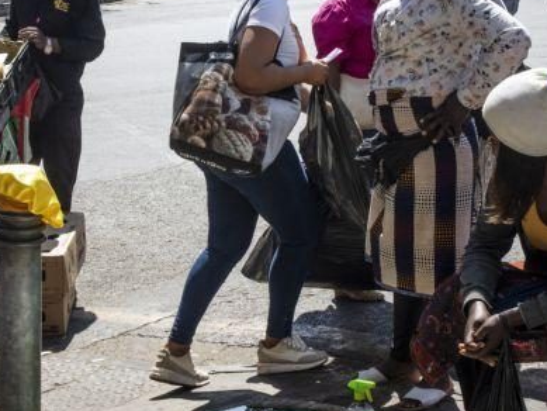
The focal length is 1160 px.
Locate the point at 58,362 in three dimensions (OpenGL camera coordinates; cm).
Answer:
(-95, -69, -511)

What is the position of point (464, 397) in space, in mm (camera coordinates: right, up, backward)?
(647, -649, -3973)

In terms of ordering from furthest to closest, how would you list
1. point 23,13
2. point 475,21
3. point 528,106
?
point 23,13
point 475,21
point 528,106

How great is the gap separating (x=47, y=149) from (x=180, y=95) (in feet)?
6.59

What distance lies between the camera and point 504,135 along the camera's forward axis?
3533mm

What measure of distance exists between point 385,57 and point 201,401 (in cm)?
154

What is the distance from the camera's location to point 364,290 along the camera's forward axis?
537 cm

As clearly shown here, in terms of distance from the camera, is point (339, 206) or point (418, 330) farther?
point (339, 206)

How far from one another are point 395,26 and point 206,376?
5.31 feet

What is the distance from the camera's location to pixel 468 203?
14.4 feet

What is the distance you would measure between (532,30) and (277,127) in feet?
37.8

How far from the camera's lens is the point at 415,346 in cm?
399

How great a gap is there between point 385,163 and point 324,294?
183cm

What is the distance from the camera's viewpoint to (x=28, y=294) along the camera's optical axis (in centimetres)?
377

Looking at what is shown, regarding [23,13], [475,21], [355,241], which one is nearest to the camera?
[475,21]

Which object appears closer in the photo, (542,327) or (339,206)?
(542,327)

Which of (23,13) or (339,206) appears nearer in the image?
(339,206)

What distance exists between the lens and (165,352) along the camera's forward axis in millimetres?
4720

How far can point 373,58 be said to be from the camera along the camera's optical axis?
5.04 m

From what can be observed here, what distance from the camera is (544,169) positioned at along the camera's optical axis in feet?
11.8

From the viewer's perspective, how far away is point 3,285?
3738 millimetres

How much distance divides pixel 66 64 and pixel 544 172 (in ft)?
11.0

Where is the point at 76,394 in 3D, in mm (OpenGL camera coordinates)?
(-810, -776, -4772)
